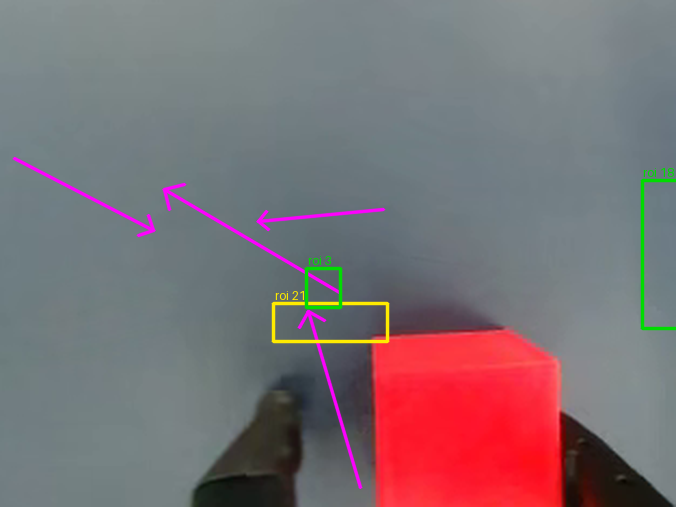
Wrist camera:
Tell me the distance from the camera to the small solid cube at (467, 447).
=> Around 10.4 cm.
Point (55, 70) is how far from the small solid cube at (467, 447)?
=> Around 13.1 cm.
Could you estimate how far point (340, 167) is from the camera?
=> Around 14.0 cm.
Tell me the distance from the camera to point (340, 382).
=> Around 14.4 cm.
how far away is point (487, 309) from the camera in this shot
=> Around 14.0 cm.
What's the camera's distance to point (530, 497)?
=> Around 10.3 cm.
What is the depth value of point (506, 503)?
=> Around 10.4 cm.
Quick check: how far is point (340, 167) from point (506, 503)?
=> Around 8.7 cm.
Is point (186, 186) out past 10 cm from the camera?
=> Yes.
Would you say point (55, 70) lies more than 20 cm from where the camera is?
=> No.
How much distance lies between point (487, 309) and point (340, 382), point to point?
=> Around 4.3 cm.
